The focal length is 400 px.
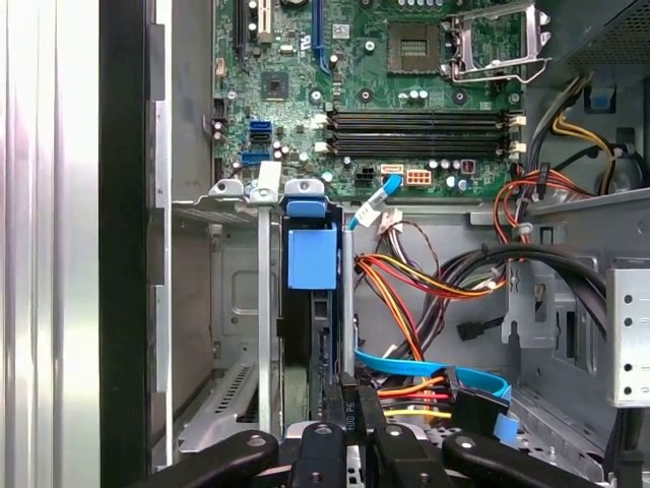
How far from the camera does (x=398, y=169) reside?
0.313m

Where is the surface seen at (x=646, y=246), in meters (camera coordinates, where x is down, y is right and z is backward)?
(-0.001, 0.161, -0.199)

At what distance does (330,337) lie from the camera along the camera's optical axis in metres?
0.185

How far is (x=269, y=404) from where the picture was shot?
18.2 cm

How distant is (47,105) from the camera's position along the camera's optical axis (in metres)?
0.335

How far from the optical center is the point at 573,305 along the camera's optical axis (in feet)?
1.075

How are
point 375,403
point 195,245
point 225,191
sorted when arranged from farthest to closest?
point 195,245
point 225,191
point 375,403

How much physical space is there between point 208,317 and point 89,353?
115mm

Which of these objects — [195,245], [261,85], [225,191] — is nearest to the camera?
[225,191]

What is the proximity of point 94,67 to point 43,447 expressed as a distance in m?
0.324

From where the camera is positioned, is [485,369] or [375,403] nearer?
[375,403]

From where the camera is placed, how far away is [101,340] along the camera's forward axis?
16.1cm

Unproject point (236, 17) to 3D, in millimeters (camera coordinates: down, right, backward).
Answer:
(-183, -70, -315)

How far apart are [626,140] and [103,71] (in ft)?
1.254

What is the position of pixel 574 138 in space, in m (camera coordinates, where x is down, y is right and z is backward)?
(-0.092, 0.208, -0.332)

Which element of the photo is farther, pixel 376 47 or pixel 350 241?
pixel 376 47

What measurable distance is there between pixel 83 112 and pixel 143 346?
26.7 centimetres

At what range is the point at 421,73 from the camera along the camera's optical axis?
1.046 feet

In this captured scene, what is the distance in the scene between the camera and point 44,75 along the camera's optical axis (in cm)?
33.5

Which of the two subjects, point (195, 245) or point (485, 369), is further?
point (485, 369)

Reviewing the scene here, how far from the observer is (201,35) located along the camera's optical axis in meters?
0.298

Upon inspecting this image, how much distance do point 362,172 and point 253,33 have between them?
0.139 meters

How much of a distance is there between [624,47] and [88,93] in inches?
16.03
